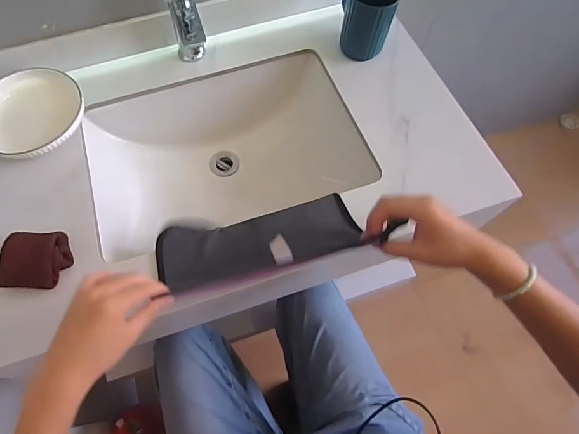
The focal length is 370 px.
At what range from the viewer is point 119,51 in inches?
26.24

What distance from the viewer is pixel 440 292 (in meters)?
1.328

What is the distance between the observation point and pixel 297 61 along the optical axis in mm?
721

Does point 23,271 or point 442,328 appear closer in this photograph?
point 23,271

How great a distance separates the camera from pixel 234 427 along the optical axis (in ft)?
2.143

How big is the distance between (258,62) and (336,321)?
0.528m

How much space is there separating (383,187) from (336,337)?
30.9cm

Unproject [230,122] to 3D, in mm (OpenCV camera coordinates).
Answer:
(-123, -195, 758)

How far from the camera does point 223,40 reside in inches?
27.15

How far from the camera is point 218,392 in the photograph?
694mm

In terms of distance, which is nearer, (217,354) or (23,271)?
(23,271)

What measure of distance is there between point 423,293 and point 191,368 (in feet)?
3.062

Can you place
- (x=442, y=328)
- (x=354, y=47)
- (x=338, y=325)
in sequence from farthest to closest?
1. (x=442, y=328)
2. (x=338, y=325)
3. (x=354, y=47)

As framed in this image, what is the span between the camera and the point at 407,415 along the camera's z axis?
646mm

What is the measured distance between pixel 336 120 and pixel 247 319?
20.14 inches

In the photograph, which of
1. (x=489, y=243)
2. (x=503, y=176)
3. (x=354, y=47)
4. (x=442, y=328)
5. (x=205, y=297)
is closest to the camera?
(x=489, y=243)

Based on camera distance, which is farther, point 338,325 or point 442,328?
point 442,328

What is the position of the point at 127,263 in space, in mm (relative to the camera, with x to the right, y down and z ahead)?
(-226, 64, 500)

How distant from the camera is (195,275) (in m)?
0.492

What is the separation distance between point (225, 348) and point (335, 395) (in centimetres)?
26.3

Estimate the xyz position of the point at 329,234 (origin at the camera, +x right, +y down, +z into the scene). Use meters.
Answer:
(0.054, 0.025, 0.523)

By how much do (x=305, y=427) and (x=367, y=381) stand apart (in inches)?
5.81

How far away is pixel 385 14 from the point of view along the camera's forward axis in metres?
0.612
